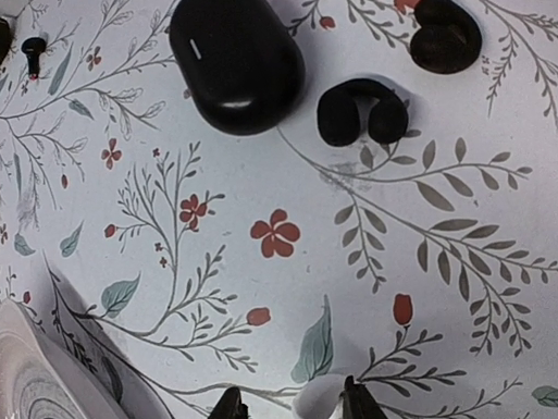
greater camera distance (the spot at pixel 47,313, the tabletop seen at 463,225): The spot at pixel 47,313.
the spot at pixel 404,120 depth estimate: 10.1 cm.
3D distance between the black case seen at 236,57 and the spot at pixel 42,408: 22.0 cm.
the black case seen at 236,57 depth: 10.8 cm.
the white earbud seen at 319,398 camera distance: 10.5 cm.
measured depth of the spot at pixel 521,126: 9.2 cm.
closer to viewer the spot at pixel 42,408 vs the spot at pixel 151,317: The spot at pixel 151,317.
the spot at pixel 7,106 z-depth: 22.4 cm.
